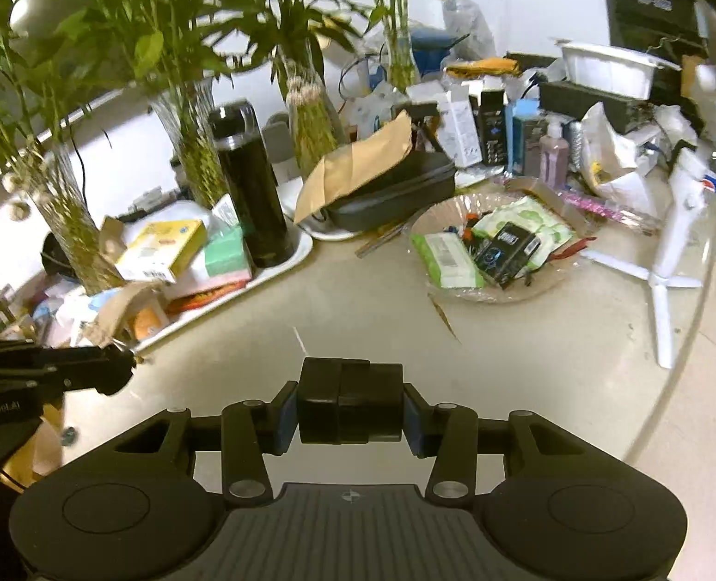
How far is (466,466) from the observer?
2.46 inches

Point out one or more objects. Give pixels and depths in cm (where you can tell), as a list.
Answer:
- glossy cream tabletop [336,305]: 41.7 cm
- boxy matte-black block [350,401]: 11.2 cm
- white tray [304,245]: 51.0 cm
- clear plastic dish [558,275]
- tall dark flask [253,190]: 43.0 cm

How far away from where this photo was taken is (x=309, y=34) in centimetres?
49.8

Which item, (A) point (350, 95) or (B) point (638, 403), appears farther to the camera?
(A) point (350, 95)

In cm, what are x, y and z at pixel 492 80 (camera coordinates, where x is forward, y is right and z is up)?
(55.0, 26.3, 41.3)

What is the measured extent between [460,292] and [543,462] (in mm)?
324

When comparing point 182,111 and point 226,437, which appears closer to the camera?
point 226,437

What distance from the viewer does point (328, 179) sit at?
467mm

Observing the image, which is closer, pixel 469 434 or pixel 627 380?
pixel 469 434

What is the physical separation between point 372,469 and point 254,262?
1.131 ft

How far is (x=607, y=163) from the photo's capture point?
1.367 ft

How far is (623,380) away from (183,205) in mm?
650

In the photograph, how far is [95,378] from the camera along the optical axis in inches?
6.83

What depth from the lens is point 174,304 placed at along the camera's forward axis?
45.1 centimetres

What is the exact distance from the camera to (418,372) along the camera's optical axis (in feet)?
1.062

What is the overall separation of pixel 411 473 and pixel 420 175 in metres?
0.390

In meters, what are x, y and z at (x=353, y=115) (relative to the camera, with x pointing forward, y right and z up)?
(0.699, -0.009, 0.389)

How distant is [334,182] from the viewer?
0.462m
